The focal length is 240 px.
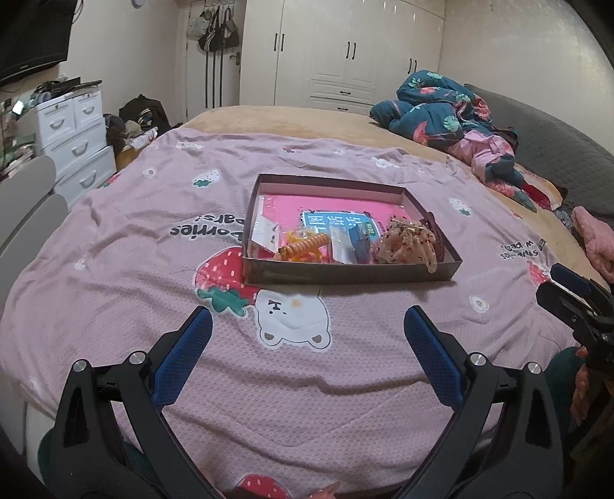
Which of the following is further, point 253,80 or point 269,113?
point 253,80

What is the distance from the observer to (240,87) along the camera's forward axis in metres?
2.124

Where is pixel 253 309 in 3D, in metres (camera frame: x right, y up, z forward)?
(-0.055, -0.068, 0.235)

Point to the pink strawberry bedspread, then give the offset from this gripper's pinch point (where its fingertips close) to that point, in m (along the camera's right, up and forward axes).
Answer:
[153,291], offset (-0.174, -0.019, 0.094)

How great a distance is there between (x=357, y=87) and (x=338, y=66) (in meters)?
0.329

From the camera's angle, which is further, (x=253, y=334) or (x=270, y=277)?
(x=270, y=277)

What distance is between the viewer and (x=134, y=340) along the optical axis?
17.7cm

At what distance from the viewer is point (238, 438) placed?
0.132 metres

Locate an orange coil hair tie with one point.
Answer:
[303, 245]

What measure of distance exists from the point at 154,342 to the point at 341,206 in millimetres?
366

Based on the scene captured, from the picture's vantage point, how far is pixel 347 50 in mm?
1942

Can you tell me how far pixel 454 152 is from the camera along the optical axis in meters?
1.018

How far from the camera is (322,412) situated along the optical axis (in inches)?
6.34

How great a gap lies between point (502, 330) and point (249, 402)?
1.061 feet

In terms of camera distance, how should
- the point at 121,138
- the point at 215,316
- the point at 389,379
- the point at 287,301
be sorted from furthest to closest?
the point at 121,138 > the point at 287,301 > the point at 215,316 > the point at 389,379

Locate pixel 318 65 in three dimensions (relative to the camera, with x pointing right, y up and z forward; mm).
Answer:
(128, 1974, 2055)

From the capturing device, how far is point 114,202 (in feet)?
1.100

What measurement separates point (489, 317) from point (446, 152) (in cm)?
115.6

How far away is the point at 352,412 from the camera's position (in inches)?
6.41

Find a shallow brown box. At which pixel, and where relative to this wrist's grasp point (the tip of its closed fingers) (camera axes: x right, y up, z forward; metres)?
[345,271], offset (0.044, 0.004, 0.136)
